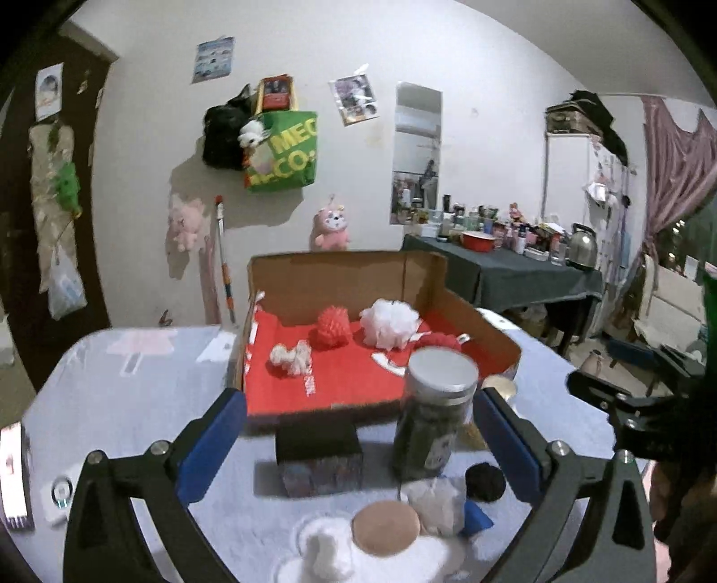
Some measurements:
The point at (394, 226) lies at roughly 1483 millimeters from the camera.
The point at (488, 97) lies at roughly 1257 millimeters from the camera.
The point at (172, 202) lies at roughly 1083 millimeters from the camera.
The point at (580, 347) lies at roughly 1769 millimeters from the camera.
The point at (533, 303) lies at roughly 1100 millimeters from the camera.
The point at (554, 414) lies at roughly 294 millimeters from the camera.
